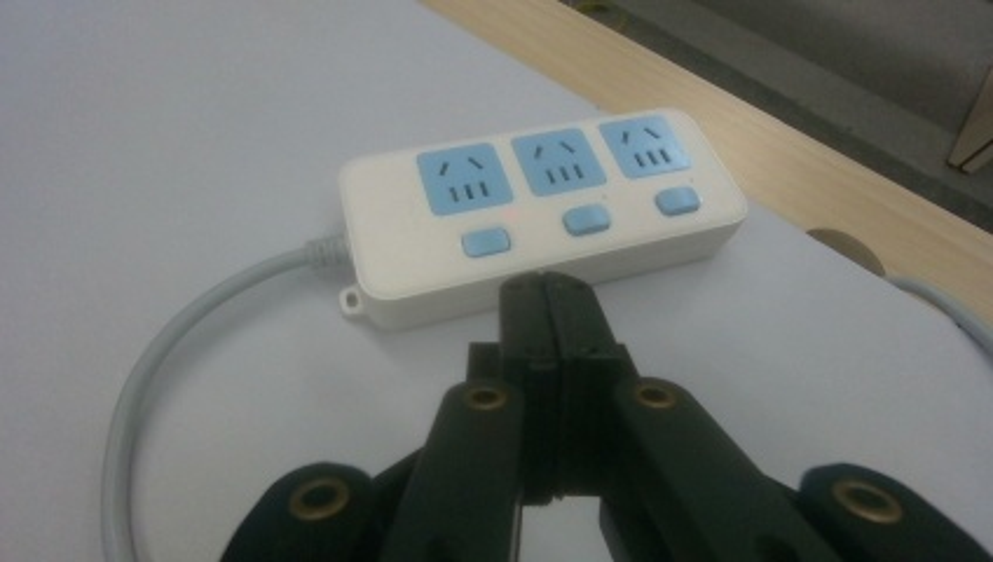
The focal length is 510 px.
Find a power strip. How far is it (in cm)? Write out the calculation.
Location: (539, 211)
Opposite edges: (350, 250), (729, 174)
Size in the image = sqrt((729 - 350)^2 + (250 - 174)^2) = 387 px
Real size ≈ 16.6 cm
Distance = focal length * real size / size in the image = 510 * 16.6 / 387 = 21.9 cm
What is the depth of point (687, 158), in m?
0.229
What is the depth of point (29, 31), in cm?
28.0
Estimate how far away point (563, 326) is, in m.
0.090
